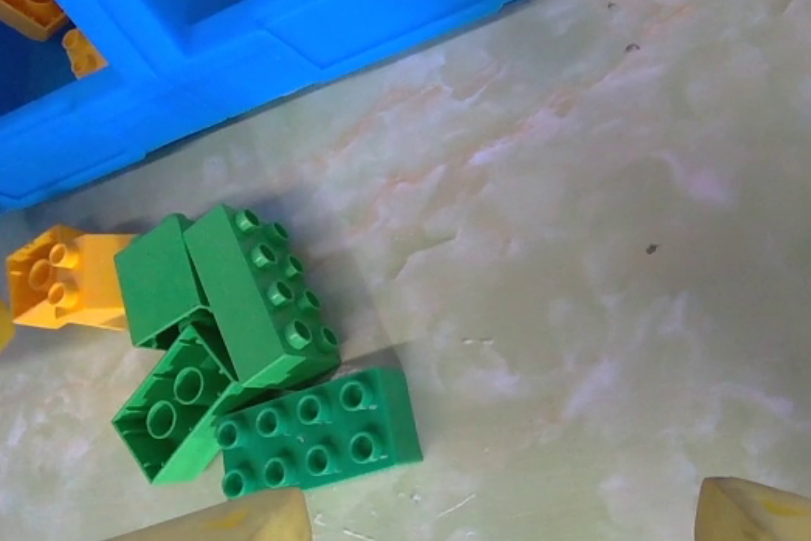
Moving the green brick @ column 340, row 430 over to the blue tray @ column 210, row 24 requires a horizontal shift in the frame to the left.
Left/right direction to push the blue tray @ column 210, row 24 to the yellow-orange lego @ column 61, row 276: left.
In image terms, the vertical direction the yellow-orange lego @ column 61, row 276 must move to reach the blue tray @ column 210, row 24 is up.
